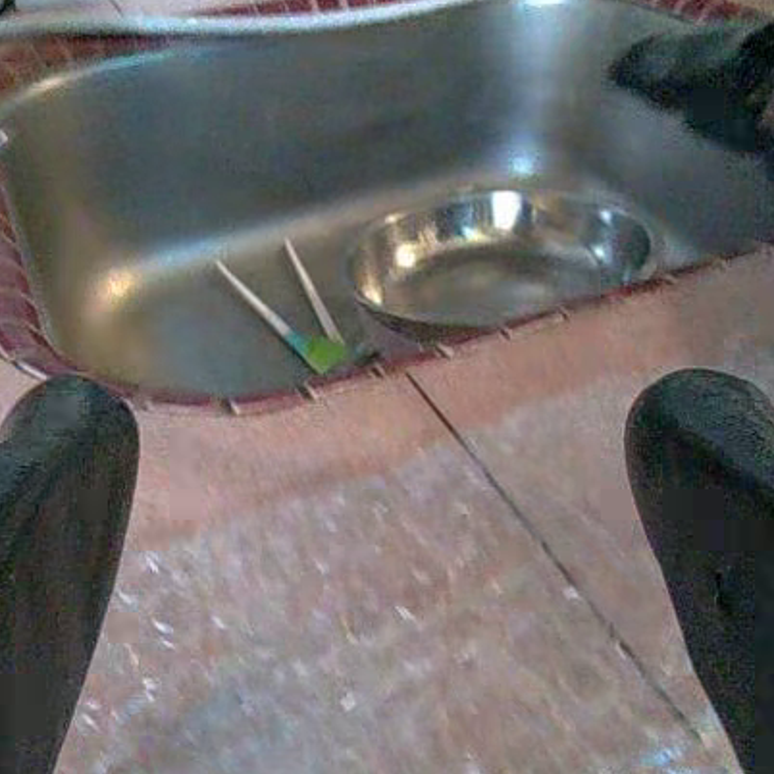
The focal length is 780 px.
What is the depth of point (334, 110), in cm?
50.2
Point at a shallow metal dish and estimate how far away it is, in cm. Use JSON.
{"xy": [480, 260], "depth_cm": 46.0}
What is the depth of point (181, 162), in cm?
48.2
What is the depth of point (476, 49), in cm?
51.2
